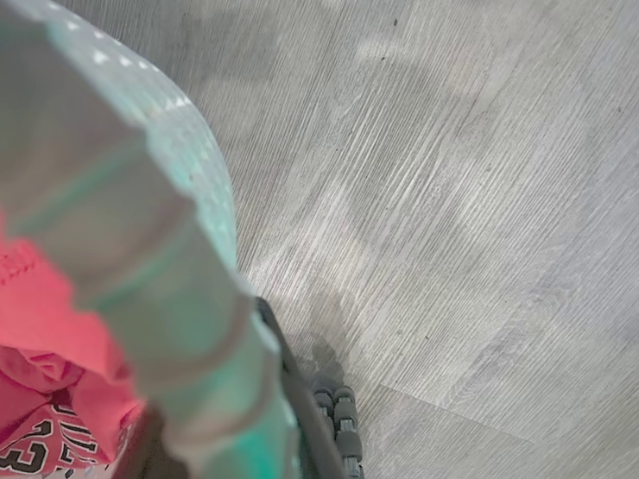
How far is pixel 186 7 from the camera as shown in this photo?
12.81 inches

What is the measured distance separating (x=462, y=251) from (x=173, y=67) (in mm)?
301

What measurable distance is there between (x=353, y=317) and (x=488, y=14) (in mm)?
274

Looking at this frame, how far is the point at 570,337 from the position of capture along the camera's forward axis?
0.456 metres

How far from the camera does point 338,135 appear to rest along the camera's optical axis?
1.215ft

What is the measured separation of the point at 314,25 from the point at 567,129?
21.5cm

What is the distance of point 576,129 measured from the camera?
1.239 feet

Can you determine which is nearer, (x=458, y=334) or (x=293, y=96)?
(x=293, y=96)

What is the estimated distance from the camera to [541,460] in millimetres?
516

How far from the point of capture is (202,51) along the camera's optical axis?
339 millimetres

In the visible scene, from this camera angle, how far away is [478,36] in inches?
13.70

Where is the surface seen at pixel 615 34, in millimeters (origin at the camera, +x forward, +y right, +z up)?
(352, 213, 150)

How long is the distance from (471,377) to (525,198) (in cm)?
18.9

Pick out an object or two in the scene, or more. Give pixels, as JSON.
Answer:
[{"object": "white handle", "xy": [141, 257]}]

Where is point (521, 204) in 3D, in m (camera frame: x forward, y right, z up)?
(0.401, 0.166, 0.029)

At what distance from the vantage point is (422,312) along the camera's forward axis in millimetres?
436

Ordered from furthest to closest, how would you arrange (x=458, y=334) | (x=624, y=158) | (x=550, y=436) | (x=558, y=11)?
(x=550, y=436) → (x=458, y=334) → (x=624, y=158) → (x=558, y=11)

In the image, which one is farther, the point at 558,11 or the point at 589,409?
the point at 589,409
